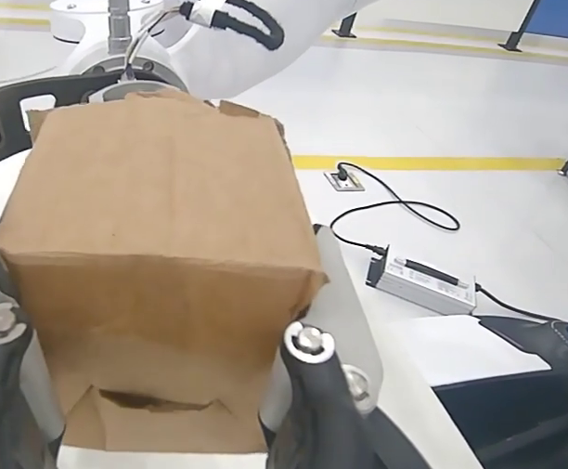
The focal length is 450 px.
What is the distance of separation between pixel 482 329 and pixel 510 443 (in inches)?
7.53

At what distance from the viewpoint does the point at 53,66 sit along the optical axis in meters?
2.012

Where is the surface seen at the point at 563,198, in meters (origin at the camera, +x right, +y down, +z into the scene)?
(1.129, -0.150, 2.122)

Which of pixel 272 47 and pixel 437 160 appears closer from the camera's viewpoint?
pixel 272 47

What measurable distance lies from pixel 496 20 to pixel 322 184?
2.863 m

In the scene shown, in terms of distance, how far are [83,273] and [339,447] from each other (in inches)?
2.28

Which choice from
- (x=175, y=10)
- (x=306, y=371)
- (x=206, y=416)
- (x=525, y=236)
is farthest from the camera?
(x=525, y=236)

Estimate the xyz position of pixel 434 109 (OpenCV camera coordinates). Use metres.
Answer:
(0.777, -0.661, 2.593)

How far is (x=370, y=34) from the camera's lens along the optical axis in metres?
3.501

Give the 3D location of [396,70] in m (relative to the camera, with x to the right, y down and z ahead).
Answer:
(0.682, -1.015, 2.979)

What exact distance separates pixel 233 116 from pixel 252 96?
2.263 m

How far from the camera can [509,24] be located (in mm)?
3842

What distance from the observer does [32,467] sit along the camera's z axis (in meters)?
0.068

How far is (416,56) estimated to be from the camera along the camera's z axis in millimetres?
3282

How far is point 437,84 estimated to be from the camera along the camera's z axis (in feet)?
9.573

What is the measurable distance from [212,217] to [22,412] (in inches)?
2.20

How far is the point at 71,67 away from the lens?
0.722 ft

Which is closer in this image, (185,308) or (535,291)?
(185,308)

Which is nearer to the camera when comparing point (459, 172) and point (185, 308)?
point (185, 308)

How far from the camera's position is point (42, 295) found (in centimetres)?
8.8

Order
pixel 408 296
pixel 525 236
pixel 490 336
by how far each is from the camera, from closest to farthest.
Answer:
pixel 490 336 → pixel 408 296 → pixel 525 236

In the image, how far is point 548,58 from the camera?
3.816 m

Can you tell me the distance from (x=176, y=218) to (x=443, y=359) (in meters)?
0.723
